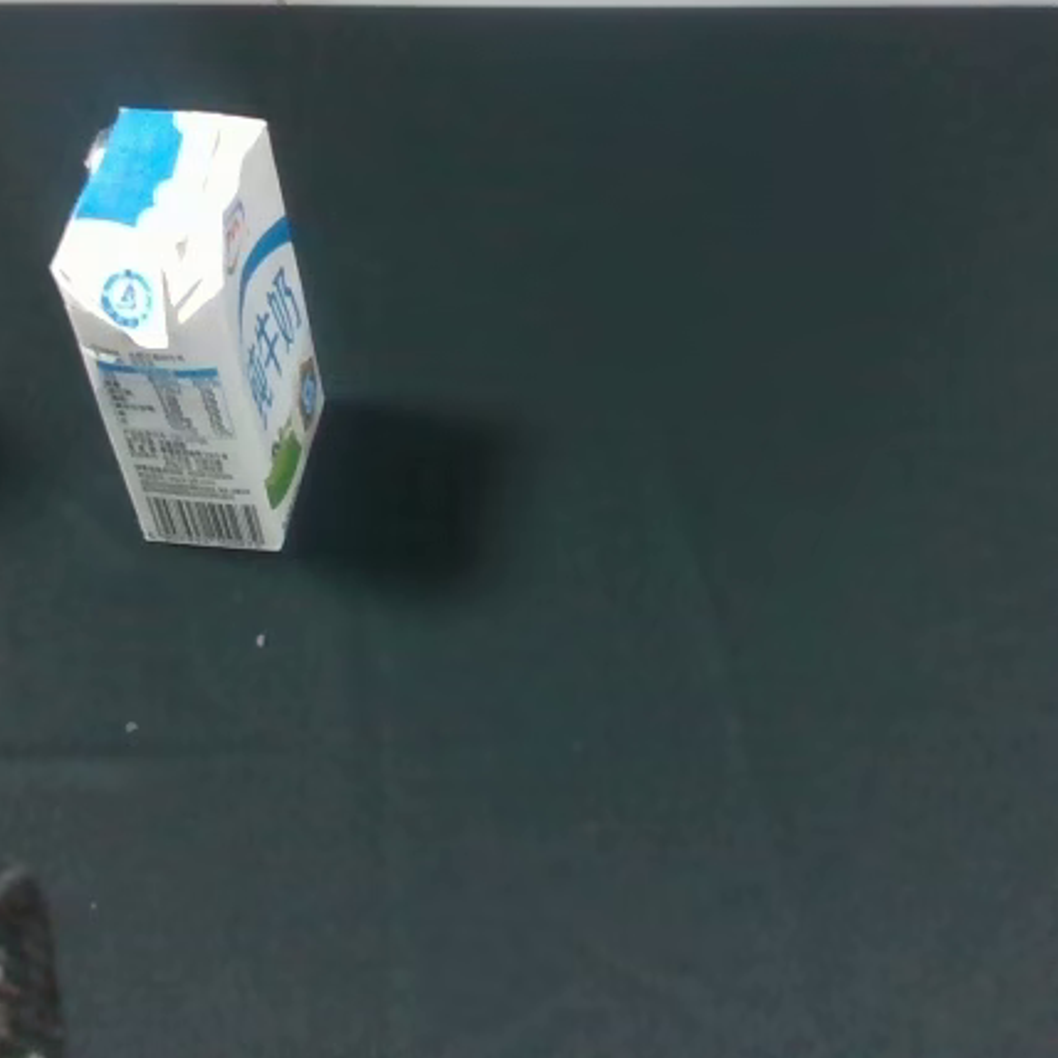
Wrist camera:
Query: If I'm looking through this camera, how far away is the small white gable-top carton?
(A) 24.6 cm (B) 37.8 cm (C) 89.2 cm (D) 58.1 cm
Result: (B) 37.8 cm
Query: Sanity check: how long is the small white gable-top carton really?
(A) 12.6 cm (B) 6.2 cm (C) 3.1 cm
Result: (A) 12.6 cm
